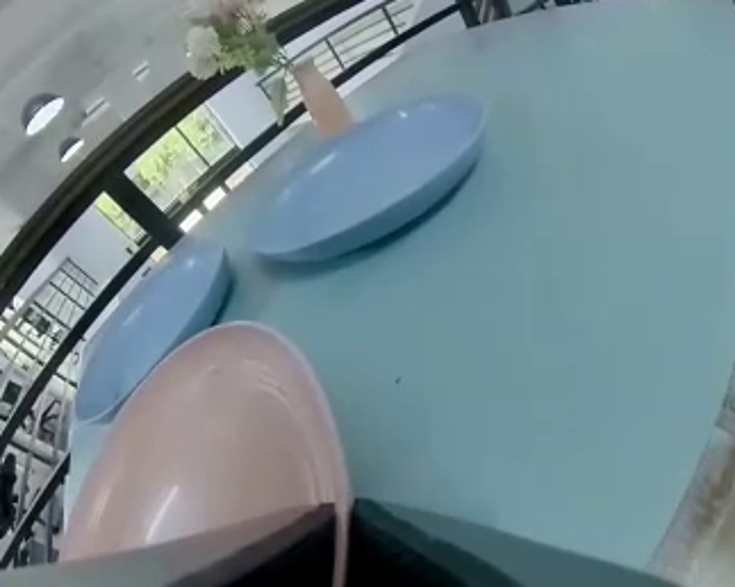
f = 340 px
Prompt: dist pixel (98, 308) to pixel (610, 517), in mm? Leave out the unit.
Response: 911

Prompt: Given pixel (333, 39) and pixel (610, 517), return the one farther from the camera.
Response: pixel (333, 39)

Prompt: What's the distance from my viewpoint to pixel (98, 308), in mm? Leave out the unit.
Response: 664

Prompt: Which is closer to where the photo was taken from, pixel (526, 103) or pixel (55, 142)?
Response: pixel (526, 103)

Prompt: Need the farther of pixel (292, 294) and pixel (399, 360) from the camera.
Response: pixel (292, 294)

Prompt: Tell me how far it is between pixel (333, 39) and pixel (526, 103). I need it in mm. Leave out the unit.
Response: 6497

